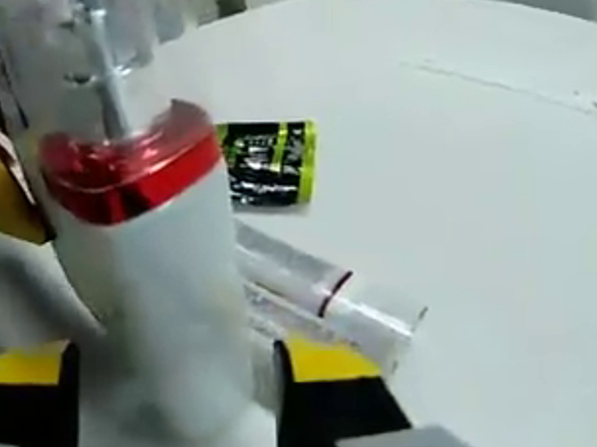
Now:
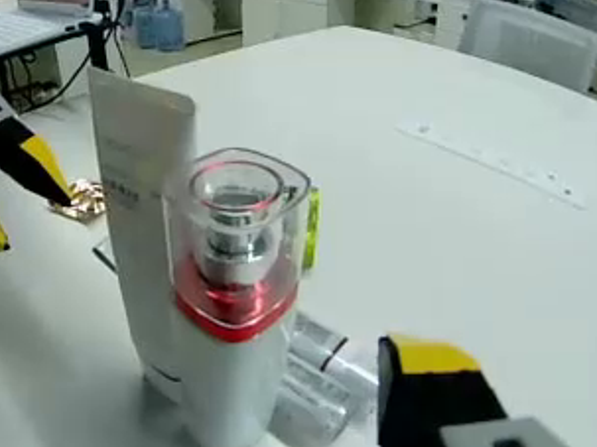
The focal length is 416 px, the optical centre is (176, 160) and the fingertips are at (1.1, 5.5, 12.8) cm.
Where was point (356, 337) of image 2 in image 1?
[362, 272]
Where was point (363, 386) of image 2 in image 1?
[377, 333]
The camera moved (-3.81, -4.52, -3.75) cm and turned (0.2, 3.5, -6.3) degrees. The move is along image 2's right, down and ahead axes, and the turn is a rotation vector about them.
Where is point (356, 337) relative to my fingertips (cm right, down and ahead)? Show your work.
Same point in image 1: (362, 272)
Lens distortion: too large to triangulate
Depth: about 24.1 cm
Right of the camera: about 12.1 cm
Down from the camera: about 11.9 cm
Offset = (right, down, depth) - fingertips = (12.1, 11.9, 24.1) - (1.1, 5.5, 12.8) = (11.0, 6.4, 11.3) cm
Between the fingers? no
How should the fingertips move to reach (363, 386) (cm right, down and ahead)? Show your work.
Same point in image 1: (377, 333)
Lens distortion: too large to triangulate
Depth: about 18.7 cm
Right of the camera: about 10.3 cm
Down from the camera: about 12.5 cm
Offset = (right, down, depth) - fingertips = (10.3, 12.5, 18.7) - (1.1, 5.5, 12.8) = (9.2, 7.0, 5.9) cm
Between the fingers? no
